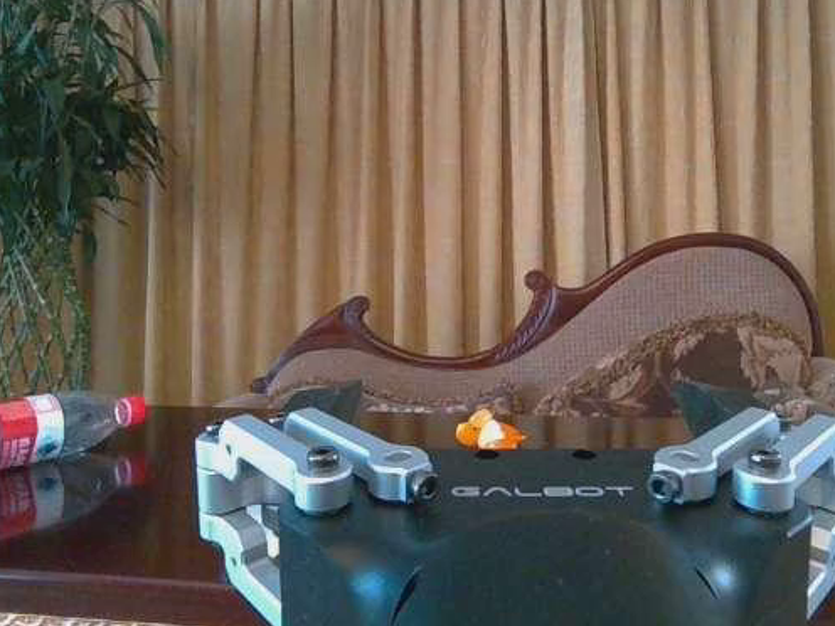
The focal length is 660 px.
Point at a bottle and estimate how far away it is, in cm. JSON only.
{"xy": [29, 429], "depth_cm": 61.4}
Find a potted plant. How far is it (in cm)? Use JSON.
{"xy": [54, 122], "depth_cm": 200.5}
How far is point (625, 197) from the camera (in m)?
2.517
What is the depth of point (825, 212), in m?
2.433
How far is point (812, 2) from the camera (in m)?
2.489
